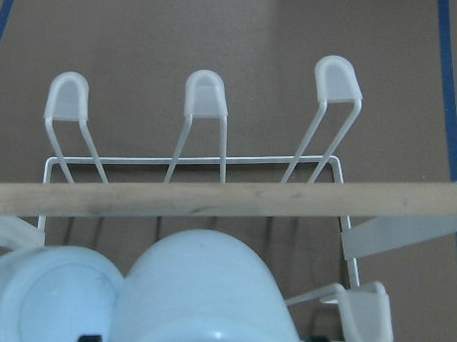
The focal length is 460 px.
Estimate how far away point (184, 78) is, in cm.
39.8
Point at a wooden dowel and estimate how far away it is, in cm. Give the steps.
Position in the image: (124, 200)
Opposite edges: (213, 183), (213, 215)
Span in the image = 215 − 183 = 32 px
Actual span ≈ 1.3 cm
Depth = focal length × actual span ÷ span in the image = 460 × 1.3 ÷ 32 = 18.7 cm
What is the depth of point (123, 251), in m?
0.339
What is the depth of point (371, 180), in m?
0.360
